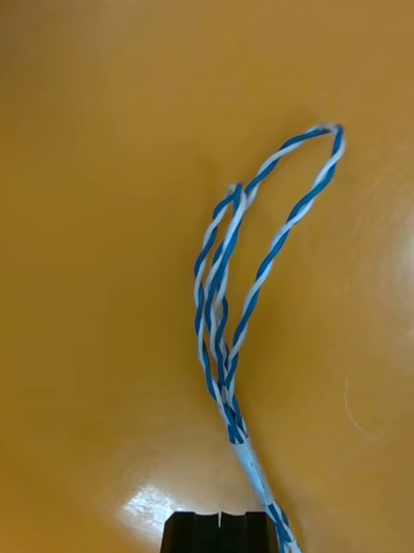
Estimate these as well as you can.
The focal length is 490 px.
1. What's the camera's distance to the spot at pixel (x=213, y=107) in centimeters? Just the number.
10.1
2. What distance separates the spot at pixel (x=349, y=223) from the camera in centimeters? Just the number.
10.5
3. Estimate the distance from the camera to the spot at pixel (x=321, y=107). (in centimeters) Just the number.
9.9
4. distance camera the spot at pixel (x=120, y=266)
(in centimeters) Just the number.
11.2
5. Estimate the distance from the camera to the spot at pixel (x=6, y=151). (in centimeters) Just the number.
10.6
